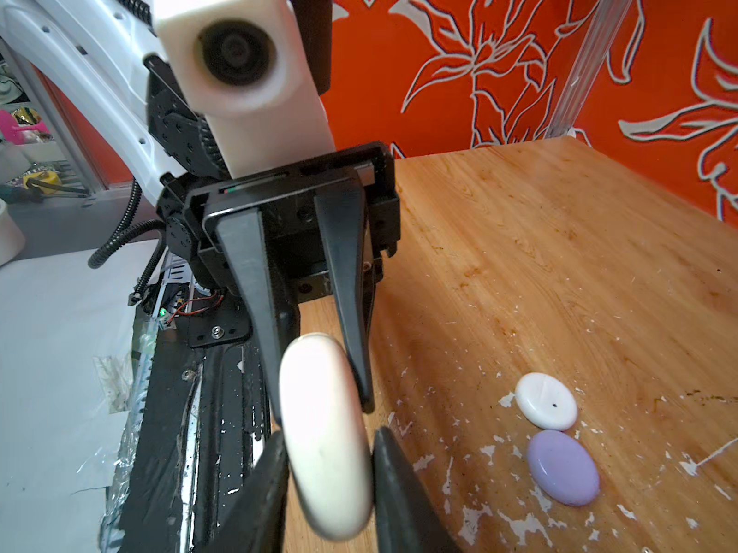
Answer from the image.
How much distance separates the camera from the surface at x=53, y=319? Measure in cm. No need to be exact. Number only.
34

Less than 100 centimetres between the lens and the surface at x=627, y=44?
yes

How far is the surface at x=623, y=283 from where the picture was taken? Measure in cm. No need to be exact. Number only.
45

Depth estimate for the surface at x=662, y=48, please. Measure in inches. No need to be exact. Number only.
24

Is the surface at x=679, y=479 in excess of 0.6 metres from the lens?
no

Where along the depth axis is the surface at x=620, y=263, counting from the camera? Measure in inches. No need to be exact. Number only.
19

